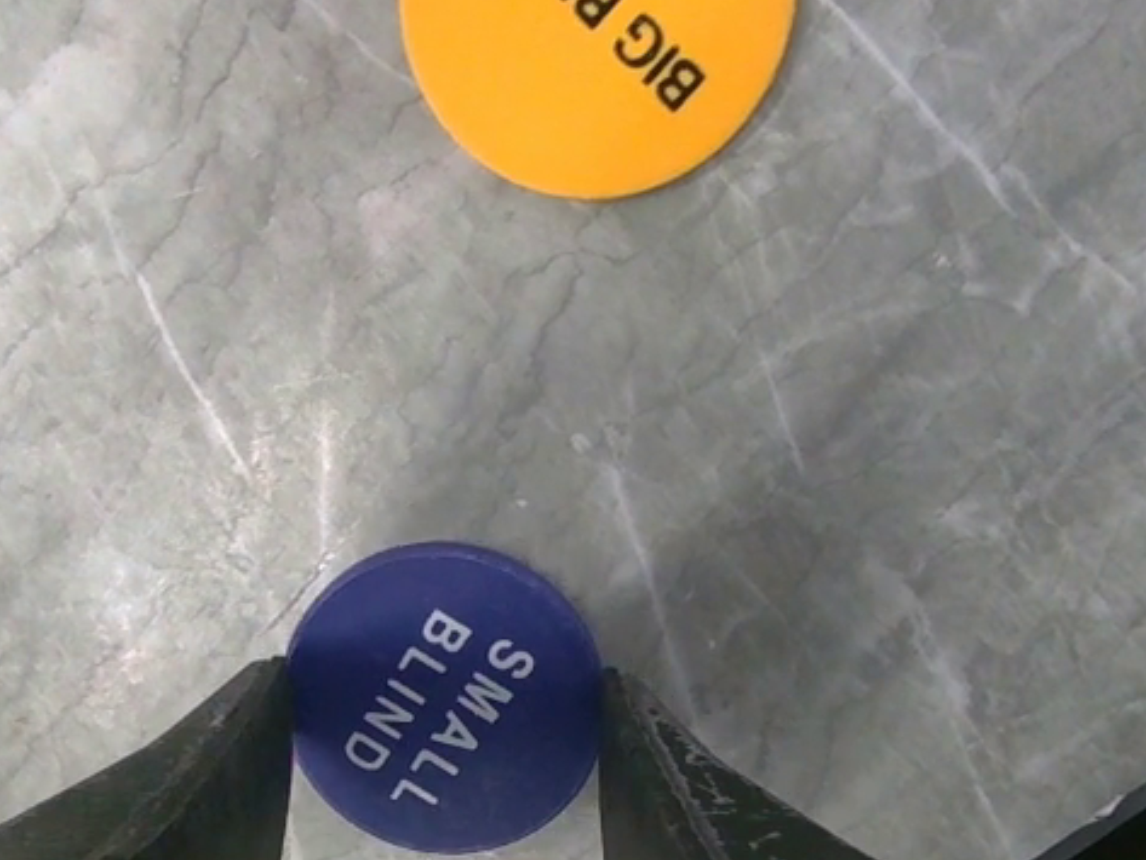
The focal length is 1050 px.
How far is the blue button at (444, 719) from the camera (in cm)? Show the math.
Actual span ≈ 4.4 cm
Opposite edges: (444, 543), (444, 853)
Span in the image = 853 - 543 = 310 px
Depth = focal length * actual span / span in the image = 1050 * 4.4 / 310 = 14.9 cm
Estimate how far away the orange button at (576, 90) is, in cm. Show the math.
Actual span ≈ 4.3 cm
Opposite edges: (420, 90), (769, 90)
Span in the image = 769 - 420 = 349 px
Depth = focal length * actual span / span in the image = 1050 * 4.3 / 349 = 12.9 cm
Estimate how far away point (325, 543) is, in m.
0.151
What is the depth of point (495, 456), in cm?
14.5
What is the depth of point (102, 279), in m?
0.144
